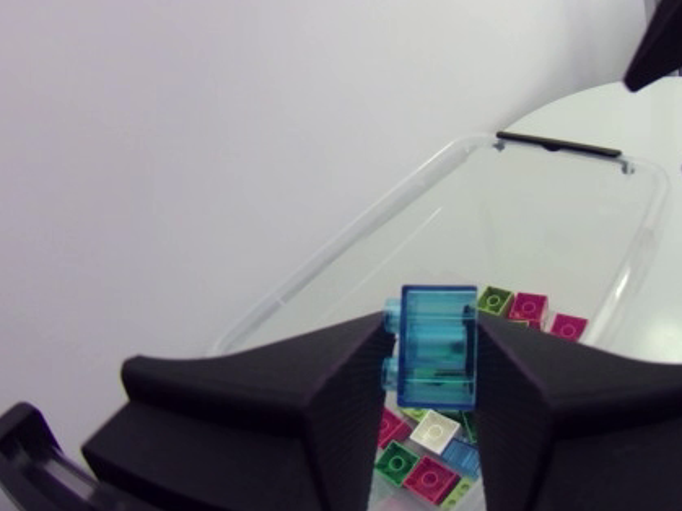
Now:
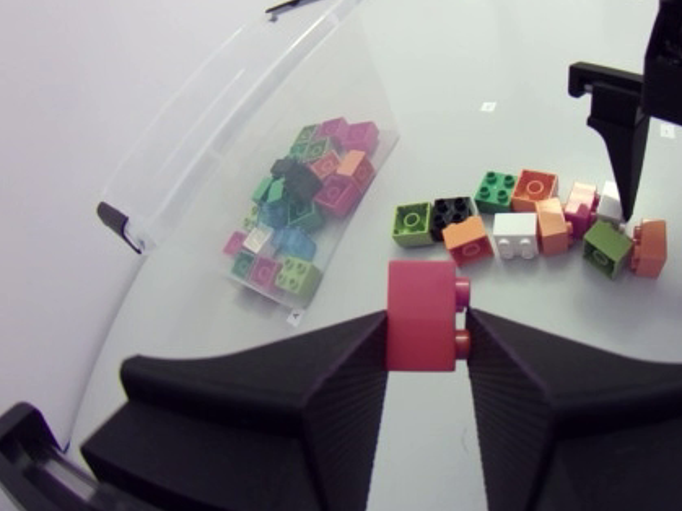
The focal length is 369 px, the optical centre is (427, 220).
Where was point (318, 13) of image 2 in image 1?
[581, 178]
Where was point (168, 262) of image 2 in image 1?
hidden
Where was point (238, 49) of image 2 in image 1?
[446, 176]
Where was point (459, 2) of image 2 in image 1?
[657, 152]
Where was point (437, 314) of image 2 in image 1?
moved
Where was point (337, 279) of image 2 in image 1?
hidden
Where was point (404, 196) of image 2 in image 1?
hidden
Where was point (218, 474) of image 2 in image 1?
on the gripper
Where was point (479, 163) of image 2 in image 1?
out of view
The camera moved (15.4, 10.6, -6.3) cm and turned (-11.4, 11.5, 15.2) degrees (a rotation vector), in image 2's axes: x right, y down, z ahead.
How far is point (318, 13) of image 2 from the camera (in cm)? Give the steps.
Match in image 1: (581, 178)
Lens distortion: too large to triangulate
Depth ≈ 32.2 cm
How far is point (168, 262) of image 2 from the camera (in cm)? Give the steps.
Match in image 1: hidden, so can't triangulate
Depth ≈ 44.7 cm
